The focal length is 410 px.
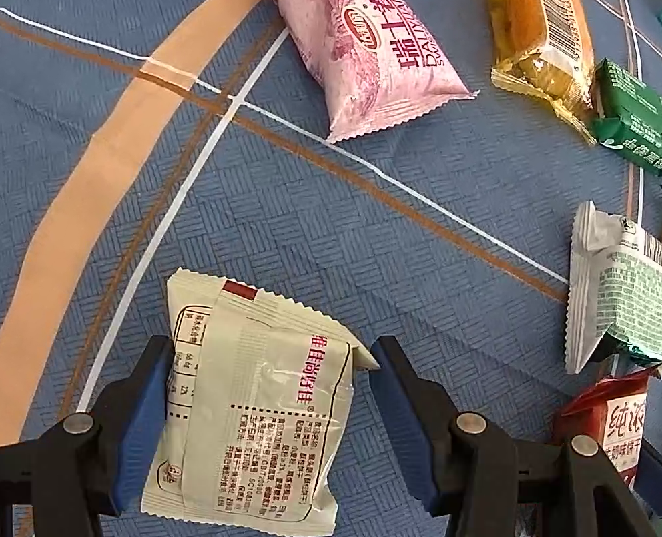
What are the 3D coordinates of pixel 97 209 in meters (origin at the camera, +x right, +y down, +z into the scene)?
(-0.084, -0.021, 0.130)

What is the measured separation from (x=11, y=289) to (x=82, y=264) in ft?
0.107

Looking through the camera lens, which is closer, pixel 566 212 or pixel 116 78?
pixel 116 78

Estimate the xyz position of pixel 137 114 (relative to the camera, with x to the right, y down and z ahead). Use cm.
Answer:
(-7.4, -6.0, 13.9)

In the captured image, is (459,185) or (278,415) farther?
(459,185)

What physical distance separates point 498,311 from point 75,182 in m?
0.168

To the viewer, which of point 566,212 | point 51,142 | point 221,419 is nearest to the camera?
point 221,419

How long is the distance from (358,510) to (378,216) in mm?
105

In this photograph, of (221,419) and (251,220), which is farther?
(251,220)

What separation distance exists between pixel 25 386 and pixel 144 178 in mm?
90

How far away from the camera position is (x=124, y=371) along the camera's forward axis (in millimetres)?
122

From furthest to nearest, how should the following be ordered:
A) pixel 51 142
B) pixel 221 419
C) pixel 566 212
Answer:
pixel 566 212
pixel 51 142
pixel 221 419

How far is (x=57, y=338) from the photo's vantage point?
11.9 centimetres

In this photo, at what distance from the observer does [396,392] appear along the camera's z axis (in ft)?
0.315

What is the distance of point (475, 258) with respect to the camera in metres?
0.151

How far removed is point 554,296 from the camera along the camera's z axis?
0.154 metres

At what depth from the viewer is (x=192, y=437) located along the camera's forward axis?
9.5cm

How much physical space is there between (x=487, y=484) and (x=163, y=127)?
151 millimetres

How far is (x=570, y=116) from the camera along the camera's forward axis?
163 mm

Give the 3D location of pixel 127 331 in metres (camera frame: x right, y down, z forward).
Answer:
(-0.067, 0.022, 0.125)

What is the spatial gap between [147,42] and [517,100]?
17.2 centimetres

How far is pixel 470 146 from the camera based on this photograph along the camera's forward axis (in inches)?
6.29

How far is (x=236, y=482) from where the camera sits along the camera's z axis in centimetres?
9.6
